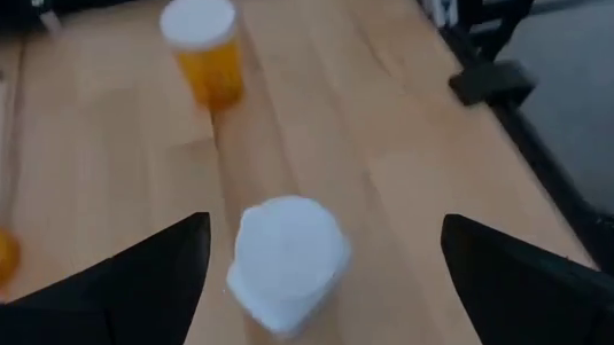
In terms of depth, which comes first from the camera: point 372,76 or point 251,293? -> Point 251,293
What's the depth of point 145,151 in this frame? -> 24.9 centimetres
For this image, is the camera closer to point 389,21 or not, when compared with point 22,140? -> No
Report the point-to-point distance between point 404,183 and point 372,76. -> 9.4 centimetres
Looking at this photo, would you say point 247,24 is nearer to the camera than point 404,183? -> No
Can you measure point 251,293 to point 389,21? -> 26.4 centimetres
